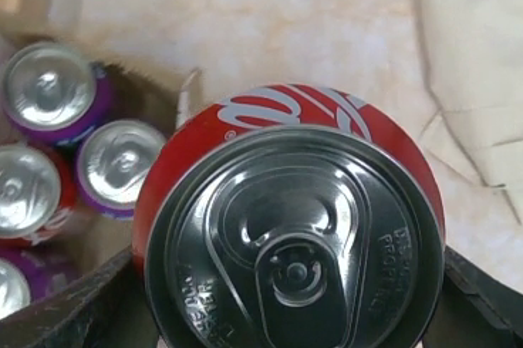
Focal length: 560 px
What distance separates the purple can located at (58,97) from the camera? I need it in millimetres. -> Approx. 335 mm.
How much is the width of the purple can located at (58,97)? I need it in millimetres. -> Approx. 63 mm.
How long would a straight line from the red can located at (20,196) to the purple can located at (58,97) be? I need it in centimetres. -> Approx. 6.3 cm.
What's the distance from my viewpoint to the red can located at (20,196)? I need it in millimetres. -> Approx. 324 mm.
